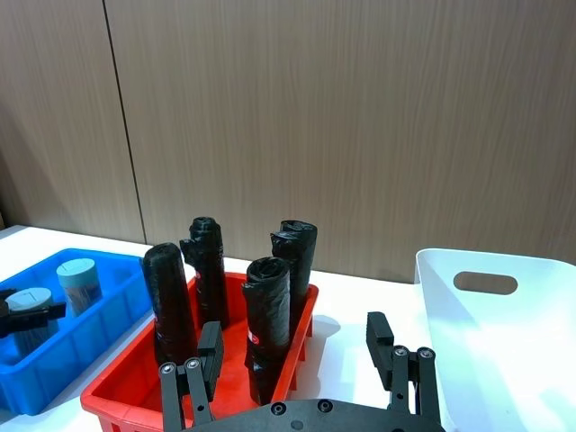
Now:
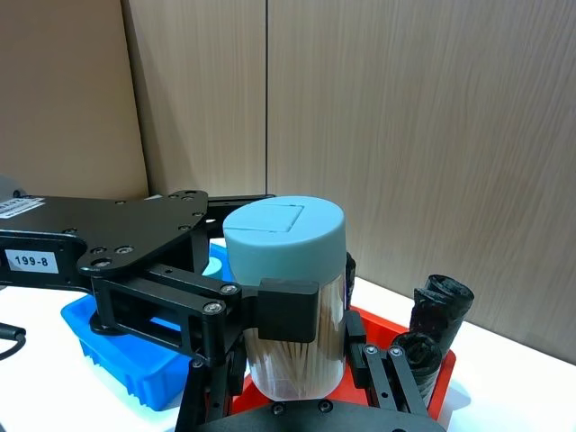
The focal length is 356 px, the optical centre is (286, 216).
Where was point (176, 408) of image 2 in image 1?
[60, 406]
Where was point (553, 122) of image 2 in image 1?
[356, 94]
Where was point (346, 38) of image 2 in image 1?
[187, 41]
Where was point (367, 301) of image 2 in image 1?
hidden
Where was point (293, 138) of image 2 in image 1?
[156, 139]
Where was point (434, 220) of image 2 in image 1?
[290, 190]
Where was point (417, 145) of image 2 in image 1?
[264, 128]
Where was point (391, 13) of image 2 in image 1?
[222, 18]
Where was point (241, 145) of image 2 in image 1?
[105, 155]
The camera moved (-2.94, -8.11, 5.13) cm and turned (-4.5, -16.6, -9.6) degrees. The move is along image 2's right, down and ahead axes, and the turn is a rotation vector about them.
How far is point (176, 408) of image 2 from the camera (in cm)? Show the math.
In image 1: (60, 406)
Lens distortion: small
Corrected for the turn = (60, 406) rotated by (4.5, 16.6, 9.6) degrees = (169, 324)
Shift in y = 324 − 408 = -84 px
Pixels from centre = 324 − 216 = 108 px
Depth = (focal length × move down − pixels from centre × move ahead) ÷ shift = (356 × (-8.11) − 108 × 5.13) ÷ (-84) = (-2887.16 − 554.04) ÷ (-84) = -3441.2 ÷ (-84) = 41.0 cm
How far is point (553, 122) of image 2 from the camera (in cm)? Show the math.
In image 1: (356, 94)
Lens distortion: small
Corrected for the turn = (356, 94) rotated by (4.5, 16.6, 9.6) degrees = (503, 70)
Shift in y = 70 − 122 = -52 px
Pixels from centre = 70 − 216 = -146 px
Depth = (focal length × move down − pixels from centre × move ahead) ÷ shift = (356 × (-8.11) − (-146) × 5.13) ÷ (-52) = (-2887.16 − (-748.98)) ÷ (-52) = -2138.18 ÷ (-52) = 41.1 cm
